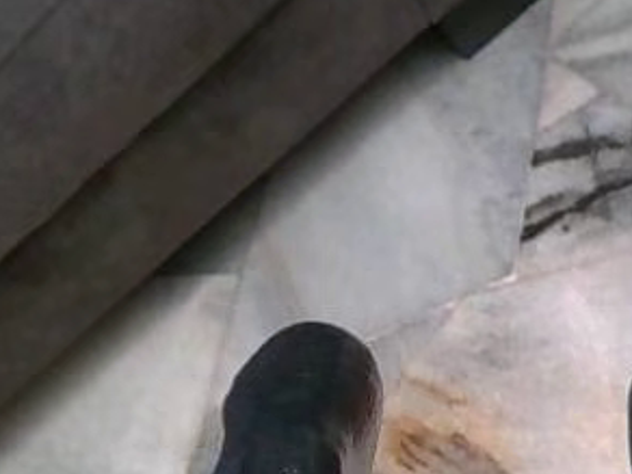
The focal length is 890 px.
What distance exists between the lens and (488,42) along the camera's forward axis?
86.6cm

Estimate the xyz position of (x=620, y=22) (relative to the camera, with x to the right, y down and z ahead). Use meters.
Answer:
(0.280, -0.198, 0.808)

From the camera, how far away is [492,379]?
2.279 feet

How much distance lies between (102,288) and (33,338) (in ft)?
0.245

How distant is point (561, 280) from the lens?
0.708m

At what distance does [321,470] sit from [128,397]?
0.832 m

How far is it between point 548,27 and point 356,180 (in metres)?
0.235

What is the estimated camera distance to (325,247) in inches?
33.16

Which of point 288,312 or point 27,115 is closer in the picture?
point 27,115

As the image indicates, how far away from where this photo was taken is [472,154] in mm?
814

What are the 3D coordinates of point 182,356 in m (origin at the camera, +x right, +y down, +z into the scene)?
(-0.126, 0.116, 0.862)

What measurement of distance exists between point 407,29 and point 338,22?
0.077 meters

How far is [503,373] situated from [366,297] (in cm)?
15.5

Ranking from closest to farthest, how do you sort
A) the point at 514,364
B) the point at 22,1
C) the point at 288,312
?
1. the point at 22,1
2. the point at 514,364
3. the point at 288,312

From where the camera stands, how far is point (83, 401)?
2.942ft

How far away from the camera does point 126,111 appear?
681mm

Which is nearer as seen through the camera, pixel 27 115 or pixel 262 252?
pixel 27 115

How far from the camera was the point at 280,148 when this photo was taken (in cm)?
80.5

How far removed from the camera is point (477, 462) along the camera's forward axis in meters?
0.667

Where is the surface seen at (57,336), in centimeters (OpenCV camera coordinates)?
(-22.9, 9.1, 82.1)

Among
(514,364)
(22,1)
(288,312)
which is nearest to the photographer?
(22,1)

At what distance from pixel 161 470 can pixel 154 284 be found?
202mm
